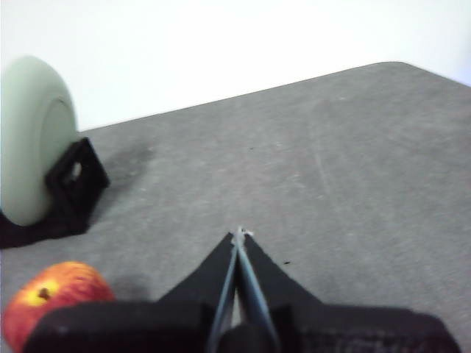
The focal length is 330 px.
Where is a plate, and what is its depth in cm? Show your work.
Pixel: (38, 115)
Endpoints: (39, 59), (39, 220)
Apparent span = 220 - 59 = 161 px
Real span ≈ 17.8 cm
Depth = focal length · real span / apparent span = 330 · 17.8 / 161 = 36.5 cm
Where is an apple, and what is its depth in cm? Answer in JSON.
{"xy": [68, 283], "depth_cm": 23.5}
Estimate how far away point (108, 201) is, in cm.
45.4
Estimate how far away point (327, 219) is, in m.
0.332
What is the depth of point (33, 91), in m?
0.334
